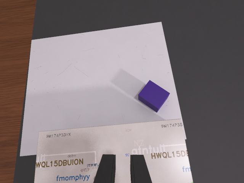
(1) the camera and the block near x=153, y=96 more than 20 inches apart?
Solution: nope
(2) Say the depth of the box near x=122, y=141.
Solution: 9.7 inches
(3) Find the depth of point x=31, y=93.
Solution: 13.8 inches
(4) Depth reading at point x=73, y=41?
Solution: 15.2 inches
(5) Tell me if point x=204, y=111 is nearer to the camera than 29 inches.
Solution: yep
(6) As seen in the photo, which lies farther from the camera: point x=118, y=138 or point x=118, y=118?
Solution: point x=118, y=118
